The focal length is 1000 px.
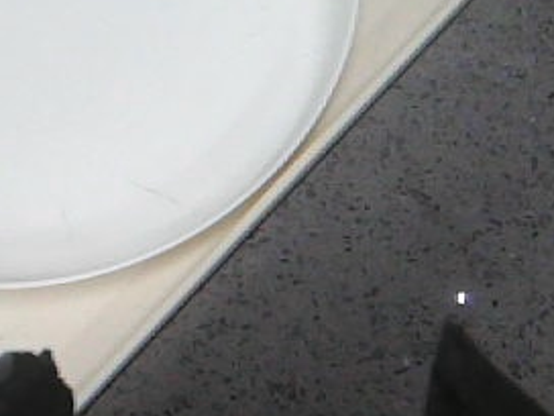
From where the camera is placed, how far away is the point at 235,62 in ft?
0.961

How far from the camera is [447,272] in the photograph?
0.880 ft

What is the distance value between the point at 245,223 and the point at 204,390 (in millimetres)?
46

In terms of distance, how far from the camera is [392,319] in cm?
26.4

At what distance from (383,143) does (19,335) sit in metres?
0.114

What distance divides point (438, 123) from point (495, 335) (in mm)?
63

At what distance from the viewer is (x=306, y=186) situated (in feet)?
0.919

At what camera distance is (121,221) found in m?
0.275

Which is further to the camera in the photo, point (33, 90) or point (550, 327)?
point (33, 90)

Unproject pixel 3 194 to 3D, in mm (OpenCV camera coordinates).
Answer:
(-78, -4, 281)

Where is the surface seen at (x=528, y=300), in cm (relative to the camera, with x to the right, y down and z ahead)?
(6.6, 2.4, 26.4)

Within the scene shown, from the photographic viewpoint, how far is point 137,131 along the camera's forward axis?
28.6 centimetres

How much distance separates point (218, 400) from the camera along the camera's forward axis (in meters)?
0.259

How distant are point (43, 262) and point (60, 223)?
13 millimetres

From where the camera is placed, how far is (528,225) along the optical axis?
272 millimetres

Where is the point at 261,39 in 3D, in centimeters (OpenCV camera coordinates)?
(-0.5, -5.0, 29.5)

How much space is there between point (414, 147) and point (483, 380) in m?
0.180

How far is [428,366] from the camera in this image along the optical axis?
25.8cm

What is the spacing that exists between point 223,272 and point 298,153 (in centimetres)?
3.9
